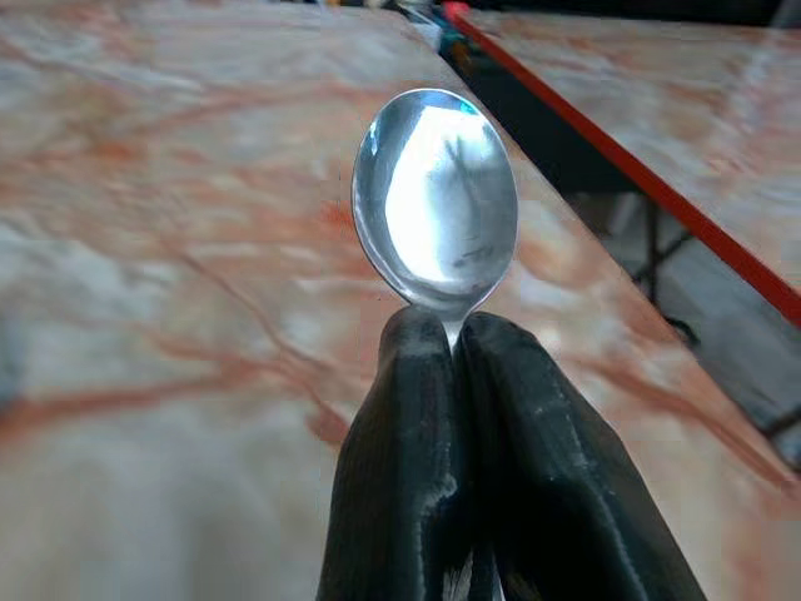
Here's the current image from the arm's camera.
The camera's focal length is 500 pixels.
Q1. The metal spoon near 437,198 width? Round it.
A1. about 5 cm

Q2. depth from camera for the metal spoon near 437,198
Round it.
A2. about 12 cm

